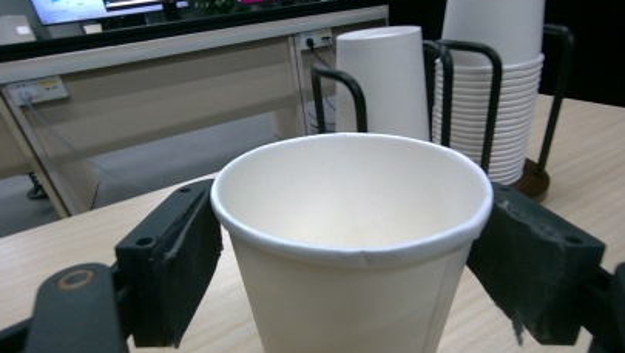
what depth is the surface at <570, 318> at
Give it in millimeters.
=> The depth is 67mm.
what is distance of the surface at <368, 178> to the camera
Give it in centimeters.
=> Depth: 11.0cm.
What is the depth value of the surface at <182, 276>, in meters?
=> Estimated at 0.074m.
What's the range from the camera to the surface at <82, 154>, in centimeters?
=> About 135.9cm from the camera.
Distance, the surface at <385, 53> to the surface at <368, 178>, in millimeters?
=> Best guess: 117mm.
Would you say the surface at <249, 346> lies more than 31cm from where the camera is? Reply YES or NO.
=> NO
